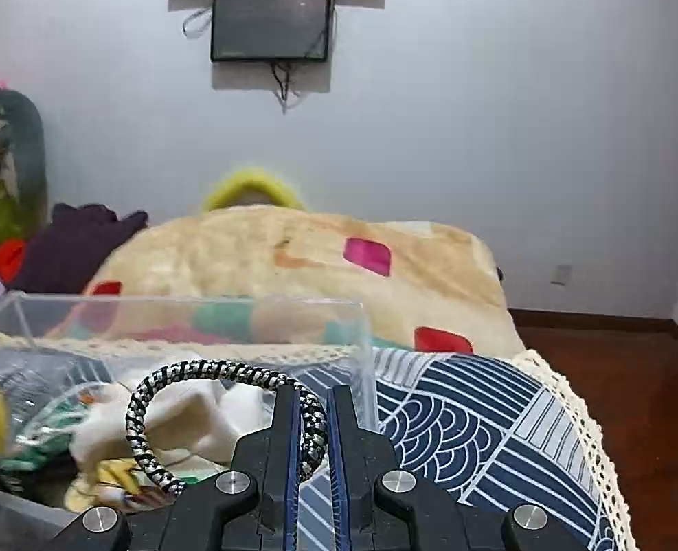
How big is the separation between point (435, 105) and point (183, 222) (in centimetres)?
101.0

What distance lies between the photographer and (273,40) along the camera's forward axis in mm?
1238

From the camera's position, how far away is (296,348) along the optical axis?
240 mm

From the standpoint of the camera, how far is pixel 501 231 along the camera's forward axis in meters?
1.59

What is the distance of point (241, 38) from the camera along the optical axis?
122.9cm

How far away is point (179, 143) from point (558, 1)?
5.078 feet

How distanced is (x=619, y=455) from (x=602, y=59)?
1.46m

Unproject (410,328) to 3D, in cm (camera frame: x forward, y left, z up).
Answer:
(58.5, -10.0, -7.3)

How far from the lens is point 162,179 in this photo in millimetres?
1495

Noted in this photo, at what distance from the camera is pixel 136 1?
47.24 inches

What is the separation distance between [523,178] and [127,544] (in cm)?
168.0

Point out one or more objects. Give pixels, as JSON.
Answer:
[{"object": "bin", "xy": [359, 336]}]

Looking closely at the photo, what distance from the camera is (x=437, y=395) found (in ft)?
0.83

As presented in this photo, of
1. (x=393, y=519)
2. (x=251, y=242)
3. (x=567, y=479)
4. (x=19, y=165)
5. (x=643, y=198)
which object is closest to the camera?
(x=393, y=519)

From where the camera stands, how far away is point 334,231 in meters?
0.79

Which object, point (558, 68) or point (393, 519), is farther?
point (558, 68)

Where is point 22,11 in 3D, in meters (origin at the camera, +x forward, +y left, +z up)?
(1.140, 1.282, 1.144)

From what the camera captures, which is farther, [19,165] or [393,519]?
[19,165]
